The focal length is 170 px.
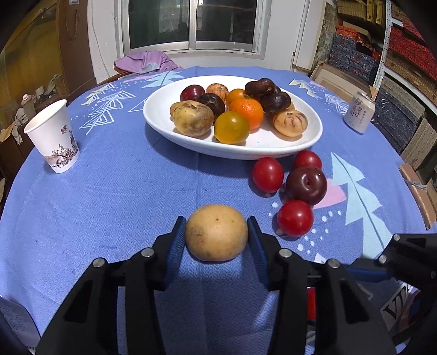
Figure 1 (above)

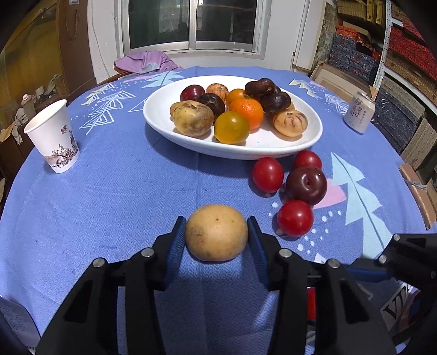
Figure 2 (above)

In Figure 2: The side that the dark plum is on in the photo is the right.
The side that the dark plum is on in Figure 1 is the right.
